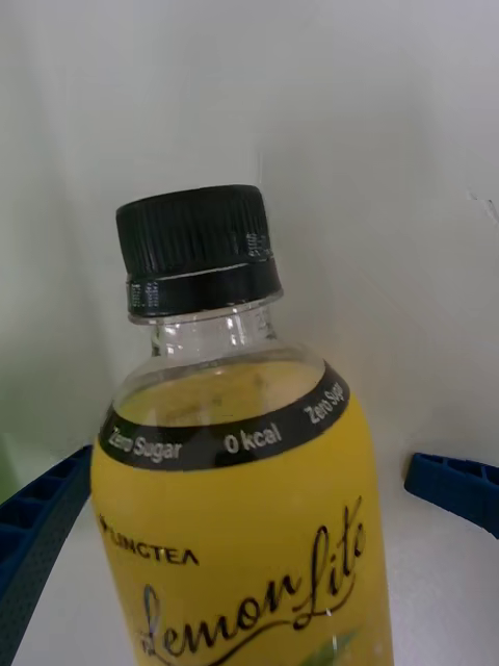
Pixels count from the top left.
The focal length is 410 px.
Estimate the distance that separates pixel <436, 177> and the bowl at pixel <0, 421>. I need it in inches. I can't tell, because I don't see any bowl.
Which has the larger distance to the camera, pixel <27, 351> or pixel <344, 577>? pixel <27, 351>
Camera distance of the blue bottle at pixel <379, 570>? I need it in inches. No blue bottle in view, so I can't say.
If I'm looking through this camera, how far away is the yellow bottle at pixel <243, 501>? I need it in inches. 2.6 inches
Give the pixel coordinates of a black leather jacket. I can't see the black leather jacket here.
